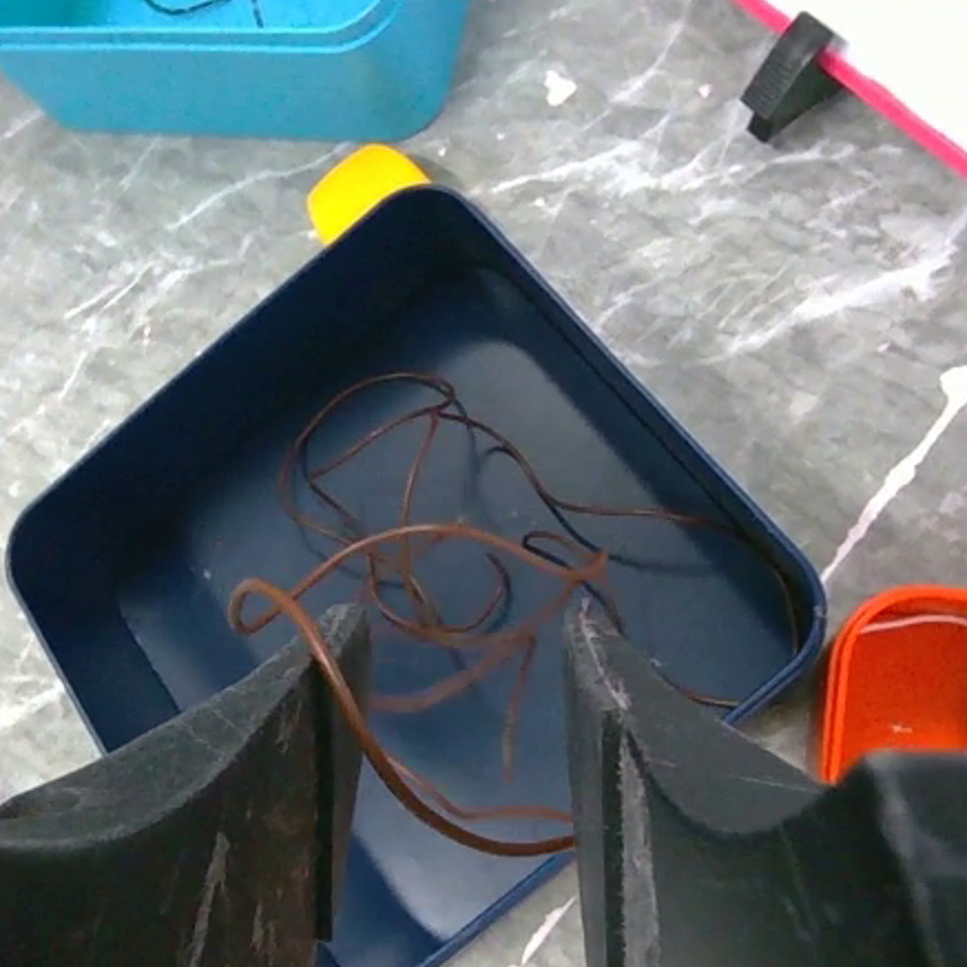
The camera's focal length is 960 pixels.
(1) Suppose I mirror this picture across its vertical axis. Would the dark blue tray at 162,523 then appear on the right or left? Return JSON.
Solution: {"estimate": "right"}
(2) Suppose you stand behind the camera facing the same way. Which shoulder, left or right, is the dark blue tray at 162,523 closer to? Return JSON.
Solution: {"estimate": "left"}
